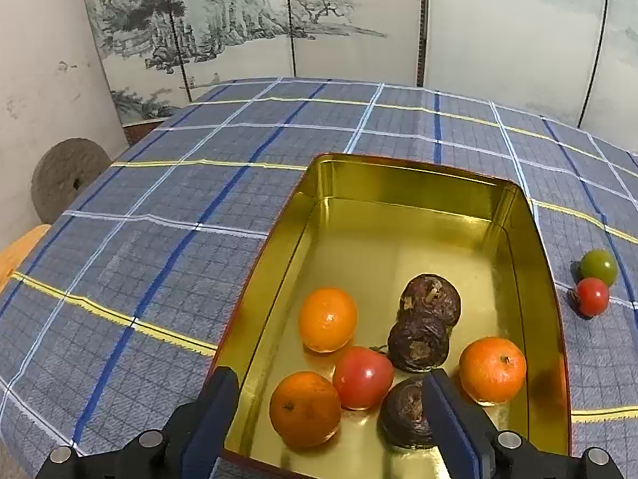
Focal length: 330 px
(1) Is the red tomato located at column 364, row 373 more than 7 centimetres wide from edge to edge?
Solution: No.
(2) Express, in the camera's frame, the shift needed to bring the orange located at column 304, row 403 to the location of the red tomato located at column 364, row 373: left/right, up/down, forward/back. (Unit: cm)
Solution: right by 3.0, up by 1.1 and forward by 1.5
